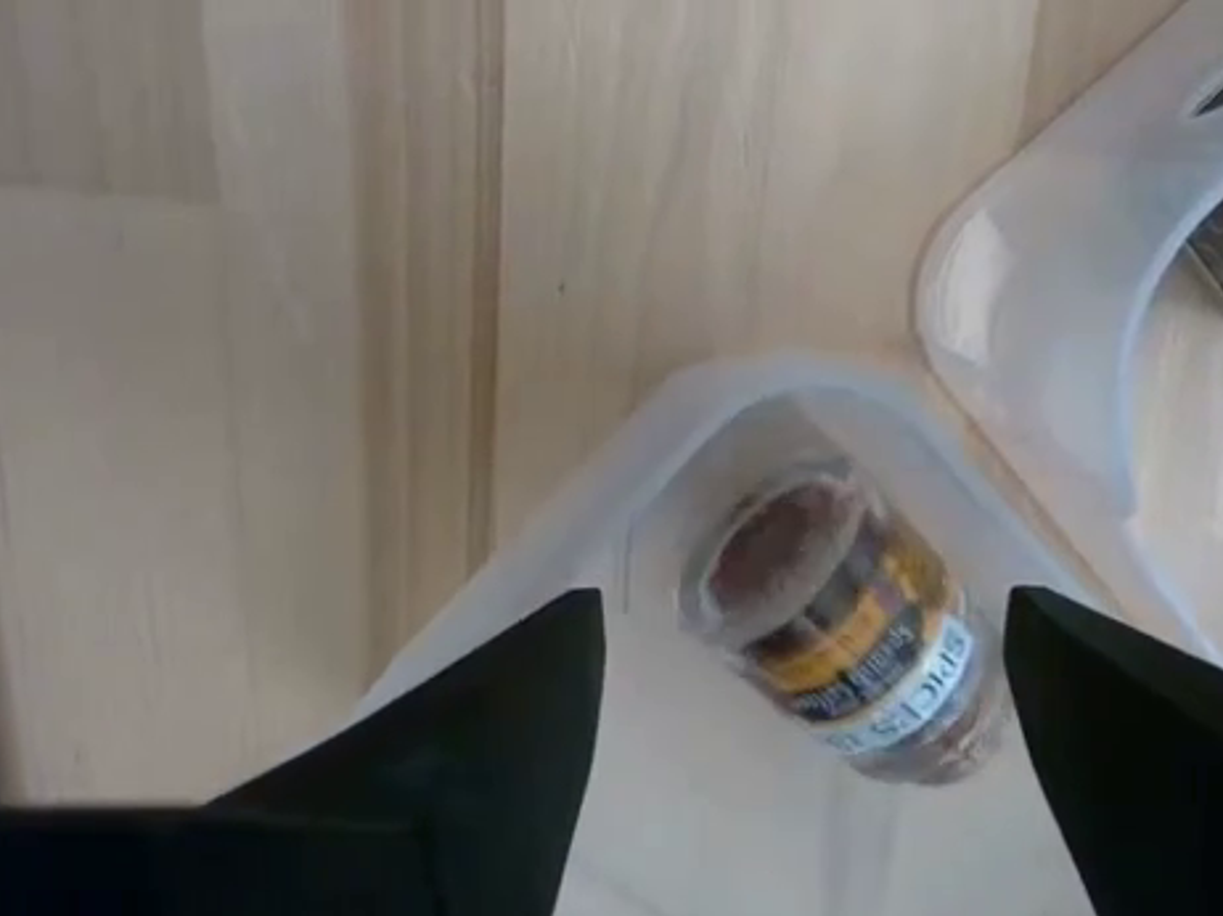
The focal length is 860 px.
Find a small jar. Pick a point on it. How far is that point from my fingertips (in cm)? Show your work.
Where the fingertips would meet: pixel (810, 618), depth ~ 10.9 cm
Small jar: pixel (821, 594), depth ~ 12.1 cm
Forward = object depth - fingertip depth = 12.1 - 10.9 = 1.2 cm
Right of the fingertips ~ 0.3 cm
Down from the fingertips ~ -0.1 cm
Total distance = sqrt(forward**2 + right**2 + down**2) = sqrt(1.2**2 + 0.3**2 + (-0.1)**2) = 1.2 cm
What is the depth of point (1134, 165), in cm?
16.0
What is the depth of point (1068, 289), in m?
0.169
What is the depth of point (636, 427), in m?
0.166
